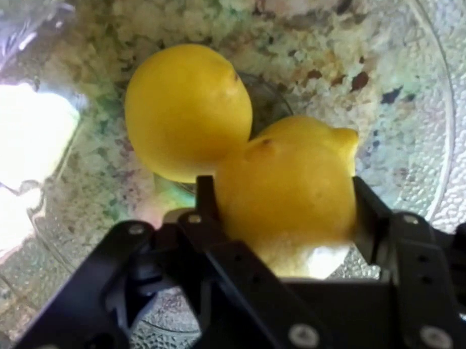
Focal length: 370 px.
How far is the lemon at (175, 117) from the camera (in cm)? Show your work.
Actual size ≈ 6.0 cm
Endpoints: (129, 139), (243, 85)
Size in the image = √((243 - 129)² + (139 - 85)²) = 126 px
Distance from the camera = focal length · actual size / size in the image = 370 · 6.0 / 126 = 17.6 cm
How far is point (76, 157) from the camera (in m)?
0.229
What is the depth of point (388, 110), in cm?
21.8
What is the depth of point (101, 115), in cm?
21.8
